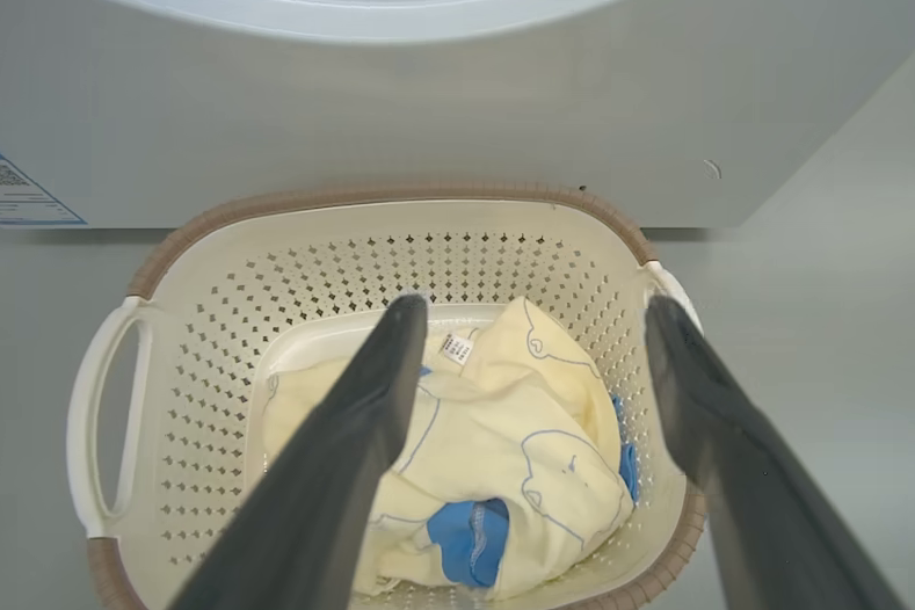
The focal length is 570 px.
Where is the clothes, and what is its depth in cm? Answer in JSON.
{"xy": [513, 430], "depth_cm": 30.8}
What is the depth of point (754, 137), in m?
0.359
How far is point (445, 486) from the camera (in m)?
0.293
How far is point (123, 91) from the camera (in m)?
0.285
